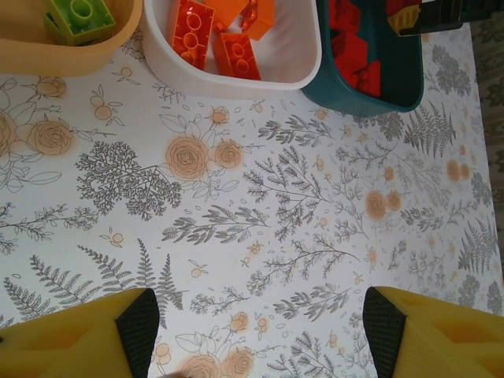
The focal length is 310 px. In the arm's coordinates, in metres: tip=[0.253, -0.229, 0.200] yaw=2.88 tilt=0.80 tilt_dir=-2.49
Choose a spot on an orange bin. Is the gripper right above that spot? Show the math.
Orange bin: pixel (71, 59)
Where the gripper would land: (137, 262)
Offset right in the picture ≈ -0.058 m
Offset up in the picture ≈ 0.134 m
Picture right, in the arm's axes = (cos(yaw), sin(yaw)) = (cos(2.88), sin(2.88)) = (-0.966, 0.259)
Picture up, in the arm's axes = (-sin(yaw), cos(yaw)) = (-0.259, -0.966)
Move = offset right × picture right + offset up × picture up = -0.058 × (-0.966, 0.259) + 0.134 × (-0.259, -0.966) = (0.021, -0.144) m
Goal = tip + move = (0.253, -0.229) + (0.021, -0.144) = (0.274, -0.373) m
Distance to move = √(0.021² + (-0.144)²) = 0.146 m
Lined up (within 0.02 m)? 0.146 ≥ 0.02, so no
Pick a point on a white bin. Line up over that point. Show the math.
White bin: pixel (235, 82)
Where the gripper would land: (137, 262)
Offset right in the picture ≈ 0.053 m
Offset up in the picture ≈ 0.138 m
Picture right, in the arm's axes = (cos(yaw), sin(yaw)) = (cos(2.88), sin(2.88)) = (-0.966, 0.259)
Picture up, in the arm's axes = (-sin(yaw), cos(yaw)) = (-0.259, -0.966)
Move = offset right × picture right + offset up × picture up = 0.053 × (-0.966, 0.259) + 0.138 × (-0.259, -0.966) = (-0.087, -0.120) m
Goal = tip + move = (0.253, -0.229) + (-0.087, -0.120) = (0.166, -0.349) m
Distance to move = √((-0.087)² + (-0.120)²) = 0.148 m
Lined up before the move (within 0.02 m)? 0.148 ≥ 0.02, so no
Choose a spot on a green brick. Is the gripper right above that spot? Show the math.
Green brick: pixel (79, 16)
Where the gripper would land: (137, 262)
Offset right in the picture ≈ -0.056 m
Offset up in the picture ≈ 0.166 m
Picture right, in the arm's axes = (cos(yaw), sin(yaw)) = (cos(2.88), sin(2.88)) = (-0.966, 0.259)
Picture up, in the arm's axes = (-sin(yaw), cos(yaw)) = (-0.259, -0.966)
Move = offset right × picture right + offset up × picture up = -0.056 × (-0.966, 0.259) + 0.166 × (-0.259, -0.966) = (0.011, -0.175) m
Goal = tip + move = (0.253, -0.229) + (0.011, -0.175) = (0.264, -0.404) m
Distance to move = √(0.011² + (-0.175)²) = 0.175 m
Lined up (within 0.02 m)? 0.175 ≥ 0.02, so no
